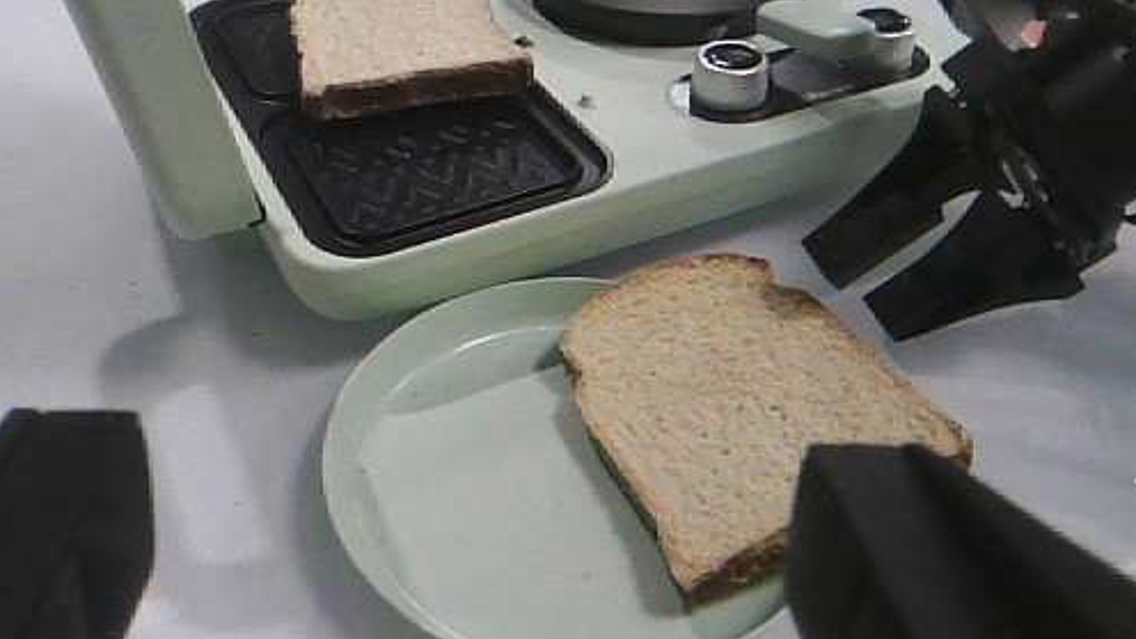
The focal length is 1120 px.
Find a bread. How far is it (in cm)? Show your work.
Pixel: (713, 372)
Edges: (612, 467), (859, 337)
Span in pixels = √((859 − 612)² + (467 − 337)²) = 279 px
Real span ≈ 10.7 cm
Distance = focal length × real span ÷ span in pixels = 1120 × 10.7 ÷ 279 = 43.0 cm
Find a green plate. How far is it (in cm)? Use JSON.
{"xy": [479, 511], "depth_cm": 40.2}
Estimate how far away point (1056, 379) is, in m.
0.455
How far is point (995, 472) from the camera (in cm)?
42.0
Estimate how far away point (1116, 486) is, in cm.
41.1
